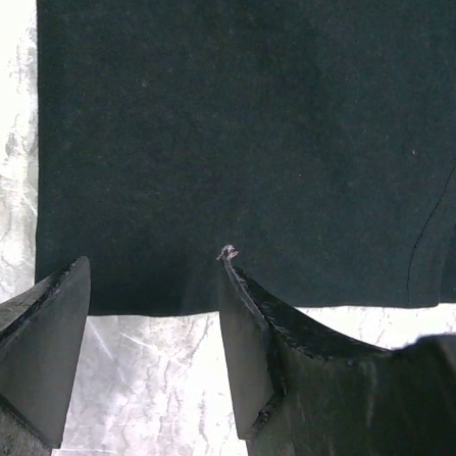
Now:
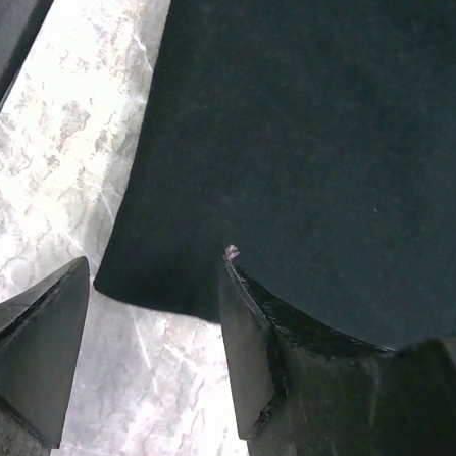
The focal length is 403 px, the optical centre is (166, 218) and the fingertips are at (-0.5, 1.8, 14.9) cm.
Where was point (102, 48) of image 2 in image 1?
out of view
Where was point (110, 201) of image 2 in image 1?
[34, 203]
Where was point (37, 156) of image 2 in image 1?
out of view
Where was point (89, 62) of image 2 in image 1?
out of view
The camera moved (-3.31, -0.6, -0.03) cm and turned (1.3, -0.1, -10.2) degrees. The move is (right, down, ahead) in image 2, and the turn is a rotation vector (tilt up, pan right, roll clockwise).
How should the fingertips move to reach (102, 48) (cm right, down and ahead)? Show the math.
In image 1: out of view, so can't triangulate
Estimated depth ≈ 16.9 cm
Right of the camera = (x − centre x) × depth ÷ focal length = (102 − 166) × 16.9 ÷ 403 = -2.7 cm
Down from the camera = (y − centre y) × depth ÷ focal length = (48 − 218) × 16.9 ÷ 403 = -7.1 cm
Offset = (right, down, depth) − fingertips = (-2.7, -7.1, 16.9) − (-0.5, 1.8, 14.9) = (-2.2, -8.9, 2.0) cm
Between the fingers? no
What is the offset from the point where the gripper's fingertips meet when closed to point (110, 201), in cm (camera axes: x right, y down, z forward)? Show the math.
In image 1: (34, 203)
Lens distortion: small
With the camera's turn undone = (34, 203) rotated by (-1.3, 0.1, 10.2) degrees = (39, 189)
Shift in x = 39 − 110 = -71 px
Pixels from centre = 39 − 166 = -127 px
Depth = (focal length × move right − pixels from centre × move ahead) ÷ shift = (403 × (-3.31) − (-127) × (-0.03)) ÷ (-71) = (-1333.93 − 3.81) ÷ (-71) = -1337.74 ÷ (-71) = 18.8 cm
Right of the camera = (x − centre x) × depth ÷ focal length = (110 − 166) × 18.8 ÷ 403 = -2.6 cm
Down from the camera = (y − centre y) × depth ÷ focal length = (201 − 218) × 18.8 ÷ 403 = -0.8 cm
Offset = (right, down, depth) − fingertips = (-2.6, -0.8, 18.8) − (-0.5, 1.8, 14.9) = (-2.1, -2.6, 3.9) cm
Between the fingers? no
